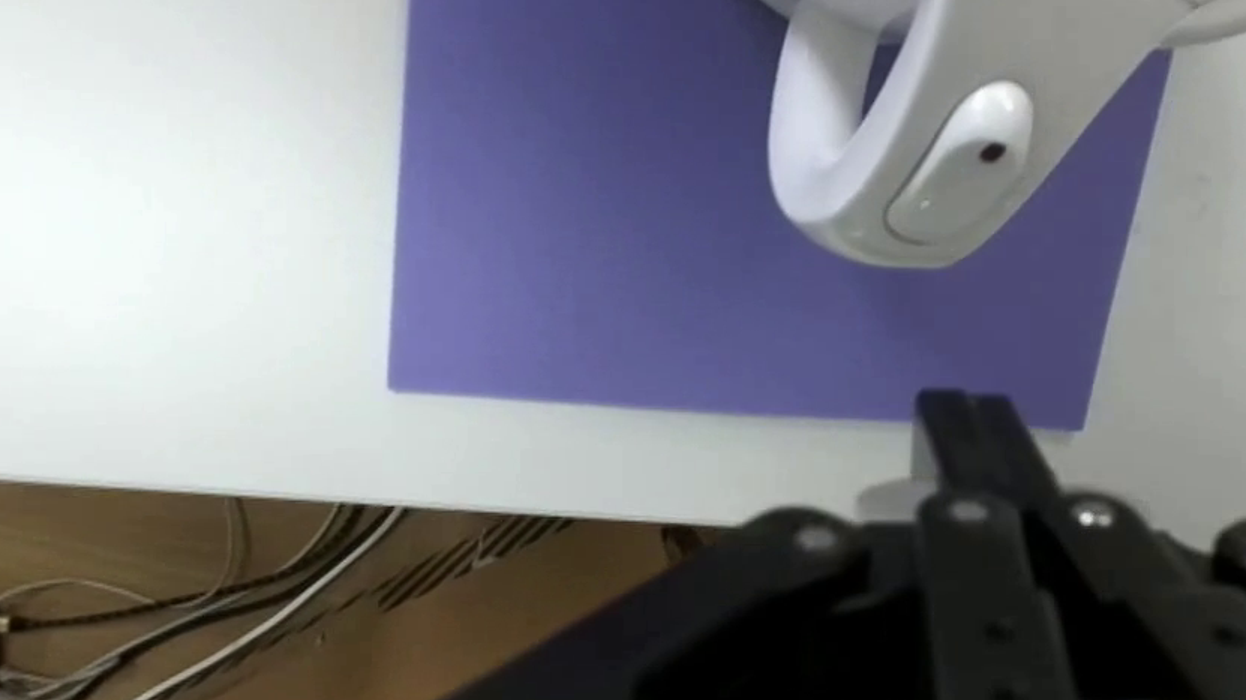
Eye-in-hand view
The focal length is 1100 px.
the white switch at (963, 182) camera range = 20.6 centimetres
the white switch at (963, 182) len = 3.7 centimetres
